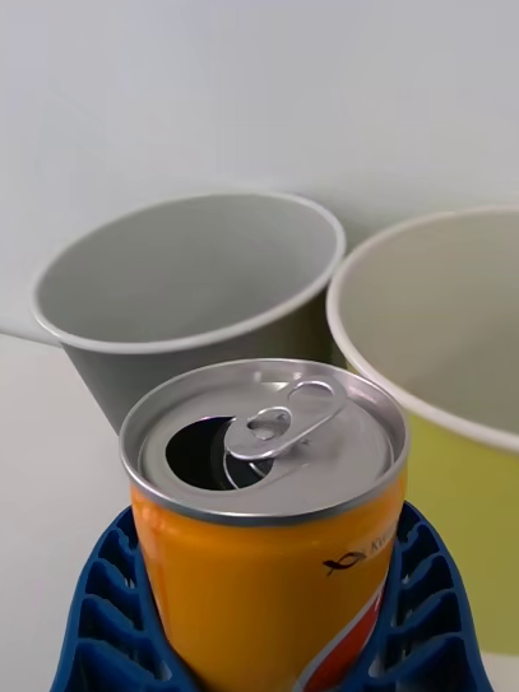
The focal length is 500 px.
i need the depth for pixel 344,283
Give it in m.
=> 0.275 m.
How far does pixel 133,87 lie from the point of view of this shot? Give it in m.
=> 0.397 m.
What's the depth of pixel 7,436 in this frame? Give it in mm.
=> 550 mm.
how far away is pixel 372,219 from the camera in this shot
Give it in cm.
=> 37.6 cm.
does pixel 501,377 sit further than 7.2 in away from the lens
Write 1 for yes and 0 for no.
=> 1
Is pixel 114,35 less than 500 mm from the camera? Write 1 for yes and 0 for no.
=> 1
